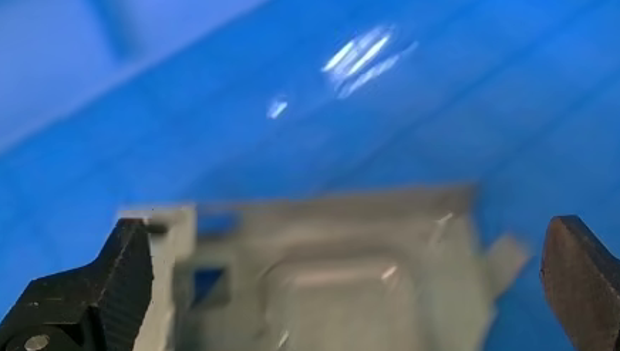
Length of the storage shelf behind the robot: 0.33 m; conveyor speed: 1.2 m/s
Q: how far away is the point at (524, 228) from the camera in this shot
Report lengths in cm. No need to be exact. Digits only.
A: 24
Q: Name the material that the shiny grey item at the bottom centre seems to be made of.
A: Metal
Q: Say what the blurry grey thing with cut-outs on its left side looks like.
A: A flat, plate-like part
Q: Kindly provide the distance between the bin floor at (549, 73) and the point at (74, 203). Report lengths in cm. No need to be exact. Digits only.
A: 21
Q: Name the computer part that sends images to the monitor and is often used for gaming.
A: The graphics card
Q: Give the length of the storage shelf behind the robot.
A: The storage shelf behind the robot is 0.33 m long.
Q: Work out how far the point at (100, 50) is from the camera's viewpoint. Report lengths in cm. No need to be exact. Digits only.
A: 27
Q: Is the camera more than 36 centimeters away from the bin floor at (549, 73)? (Y/N)
A: N
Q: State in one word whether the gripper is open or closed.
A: Open
